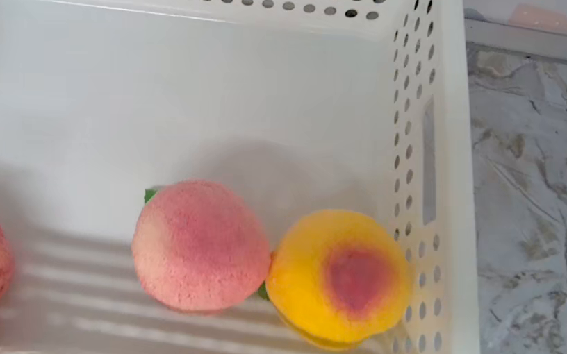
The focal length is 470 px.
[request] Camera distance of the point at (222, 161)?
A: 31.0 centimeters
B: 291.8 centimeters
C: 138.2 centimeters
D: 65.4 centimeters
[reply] A
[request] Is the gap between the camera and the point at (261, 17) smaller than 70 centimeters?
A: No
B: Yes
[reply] B
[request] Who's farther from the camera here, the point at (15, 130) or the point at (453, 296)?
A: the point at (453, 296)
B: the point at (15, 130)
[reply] B
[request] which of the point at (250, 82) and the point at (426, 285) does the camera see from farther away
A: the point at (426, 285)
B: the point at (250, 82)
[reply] B
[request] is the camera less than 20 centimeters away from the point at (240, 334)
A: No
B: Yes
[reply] A
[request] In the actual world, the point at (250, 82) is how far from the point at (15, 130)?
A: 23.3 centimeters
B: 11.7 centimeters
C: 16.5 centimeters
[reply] C
